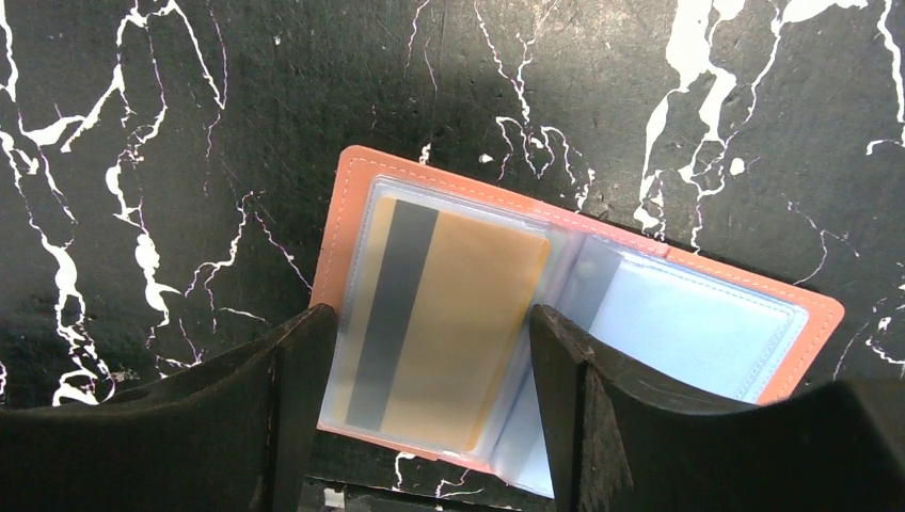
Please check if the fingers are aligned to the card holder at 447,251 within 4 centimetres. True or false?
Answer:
True
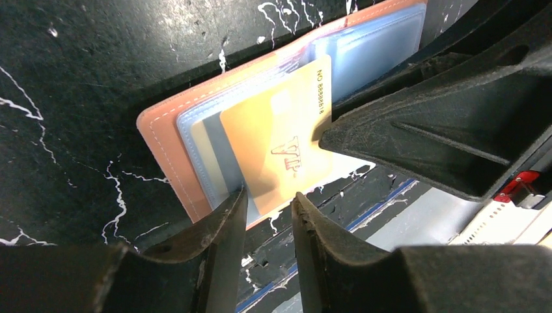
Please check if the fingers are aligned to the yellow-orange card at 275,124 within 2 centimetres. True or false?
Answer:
False
